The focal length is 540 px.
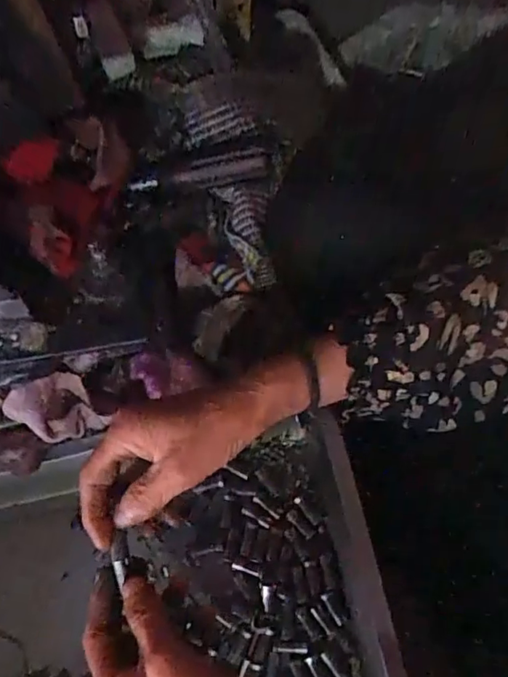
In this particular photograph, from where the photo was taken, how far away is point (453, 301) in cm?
33.9

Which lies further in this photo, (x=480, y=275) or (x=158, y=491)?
(x=480, y=275)

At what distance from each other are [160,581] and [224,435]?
6.34 inches

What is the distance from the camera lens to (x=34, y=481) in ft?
1.31

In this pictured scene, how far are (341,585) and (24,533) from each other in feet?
0.81

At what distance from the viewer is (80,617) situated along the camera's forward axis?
0.38 metres

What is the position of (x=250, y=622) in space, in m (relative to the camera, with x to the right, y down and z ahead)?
(-0.002, 0.204, 0.357)

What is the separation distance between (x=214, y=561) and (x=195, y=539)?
0.02m

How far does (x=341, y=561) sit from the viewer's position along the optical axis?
365 millimetres

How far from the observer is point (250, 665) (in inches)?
13.55

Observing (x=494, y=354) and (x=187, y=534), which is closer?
(x=494, y=354)

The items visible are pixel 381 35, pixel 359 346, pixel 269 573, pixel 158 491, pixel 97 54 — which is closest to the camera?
pixel 158 491

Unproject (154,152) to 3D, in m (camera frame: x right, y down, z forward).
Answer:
(-0.074, -0.132, 0.440)

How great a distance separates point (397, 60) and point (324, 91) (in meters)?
0.25

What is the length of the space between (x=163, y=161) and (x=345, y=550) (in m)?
0.32

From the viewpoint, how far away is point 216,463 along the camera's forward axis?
0.30 metres

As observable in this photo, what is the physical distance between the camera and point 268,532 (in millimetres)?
382

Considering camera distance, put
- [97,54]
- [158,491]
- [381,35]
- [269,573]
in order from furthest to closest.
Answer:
1. [381,35]
2. [97,54]
3. [269,573]
4. [158,491]

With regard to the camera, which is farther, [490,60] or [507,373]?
[490,60]

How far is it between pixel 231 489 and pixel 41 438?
13.9 centimetres

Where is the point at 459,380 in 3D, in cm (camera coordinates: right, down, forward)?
(13.5, 3.1, 35.5)

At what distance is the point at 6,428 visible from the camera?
0.38 metres

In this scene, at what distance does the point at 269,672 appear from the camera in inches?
13.38
